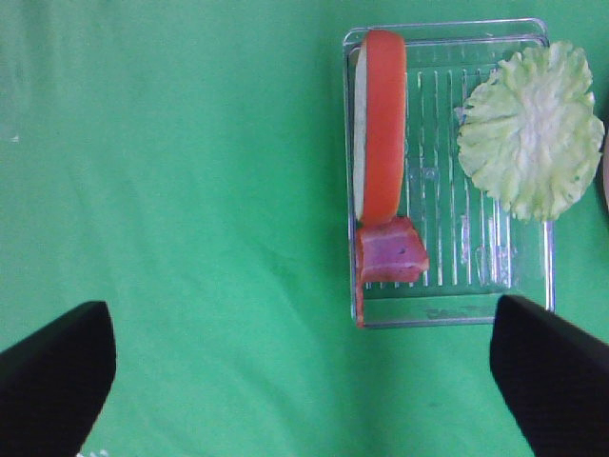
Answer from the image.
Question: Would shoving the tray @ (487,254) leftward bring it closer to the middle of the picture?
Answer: Yes.

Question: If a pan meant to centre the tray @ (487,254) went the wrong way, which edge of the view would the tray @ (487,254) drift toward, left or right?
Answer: Right.

